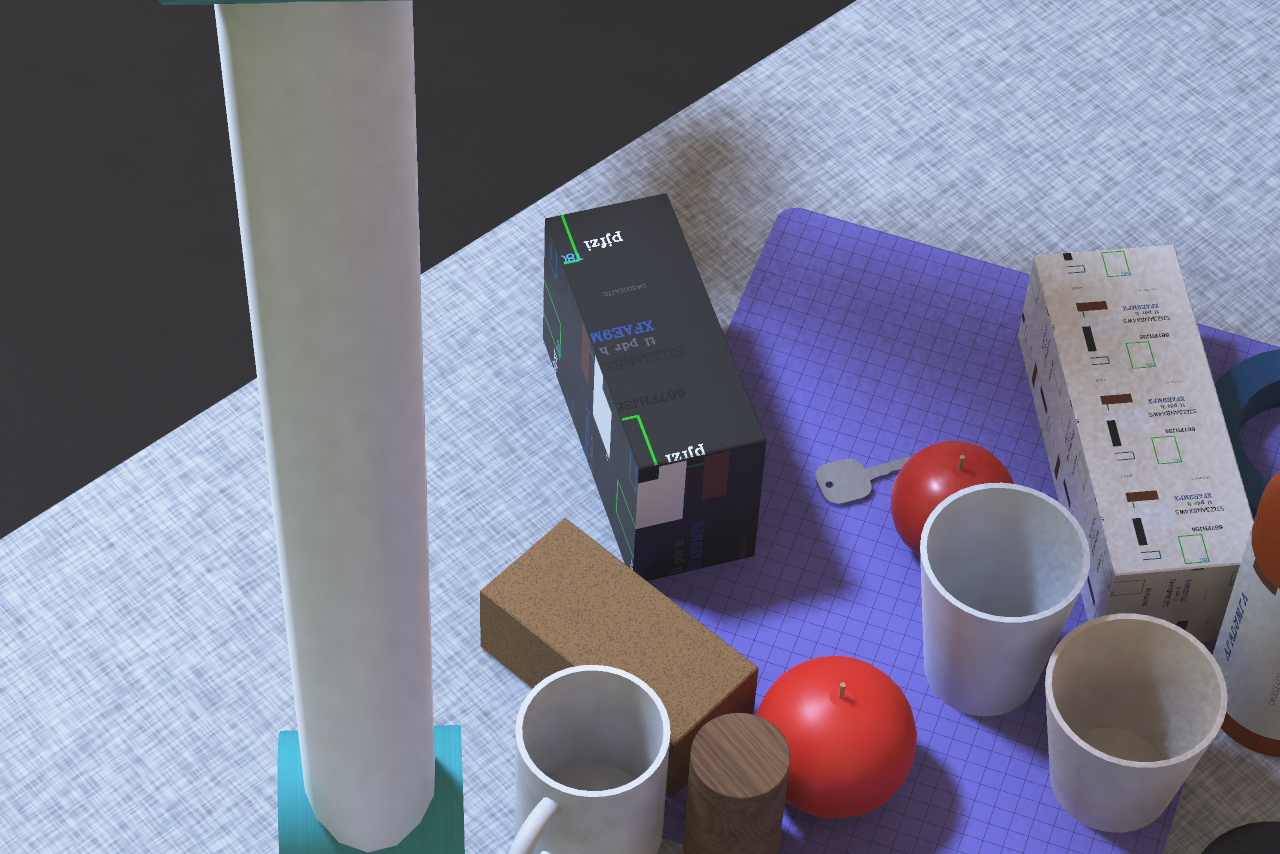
Q: From this vantage point, how far off is the cup located at (x=1130, y=715) in metres?
A: 1.61
Q: Tell me the distance from the viewpoint to the point at (x=1069, y=602). Give it in metres.
A: 1.55
Q: Report the depth value at the box located at (x=613, y=627). Give it in metres.
A: 1.59
Q: I'd like to know the distance between the cup located at (x=1130, y=715) and the box located at (x=613, y=627). Give it in metres.
A: 0.25
Q: Could you estimate how far the key located at (x=851, y=480) is from the camera in metres?
A: 1.70
Q: Could you estimate how far the point at (x=322, y=720) is from the camera in metres?
A: 1.28
Q: How far from the camera would you say the point at (x=403, y=309) is in metres?
A: 1.04
